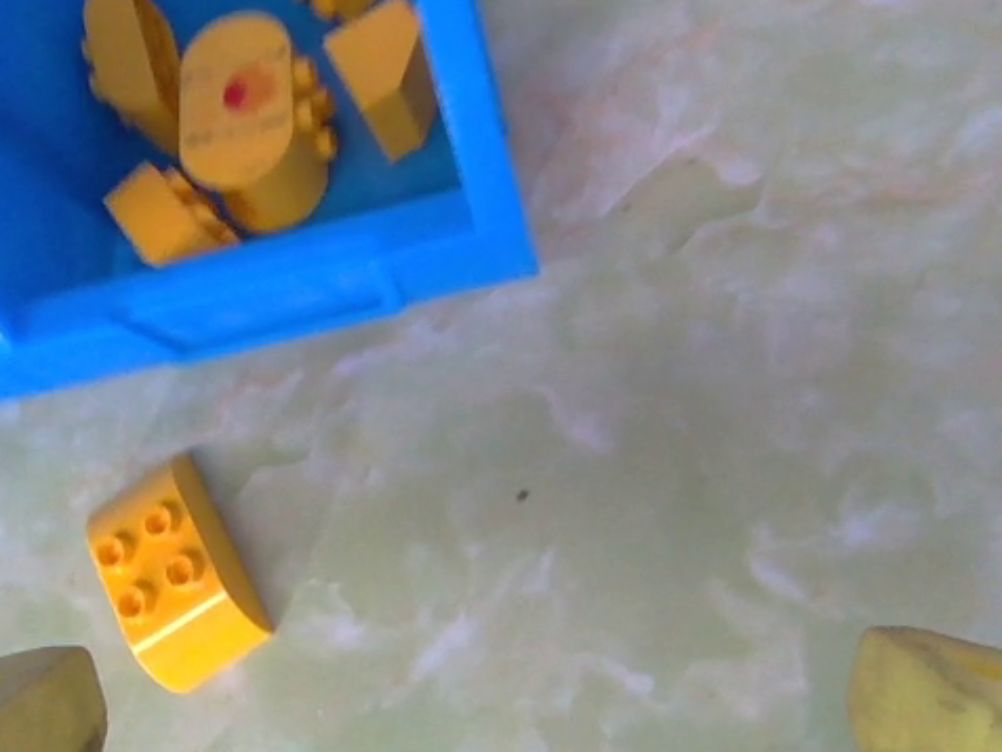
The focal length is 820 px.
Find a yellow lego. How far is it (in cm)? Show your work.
Position in the image: (173, 578)
Edges: (130, 491), (216, 671)
Size in the image = sqrt((216 - 130)^2 + (671 - 491)^2) = 199 px
Actual size ≈ 5.8 cm
Depth = focal length * actual size / size in the image = 820 * 5.8 / 199 = 23.9 cm
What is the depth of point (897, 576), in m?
0.208
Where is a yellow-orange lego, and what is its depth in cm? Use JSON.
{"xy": [127, 45], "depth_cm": 27.5}
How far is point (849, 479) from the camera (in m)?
0.218
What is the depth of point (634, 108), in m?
0.266
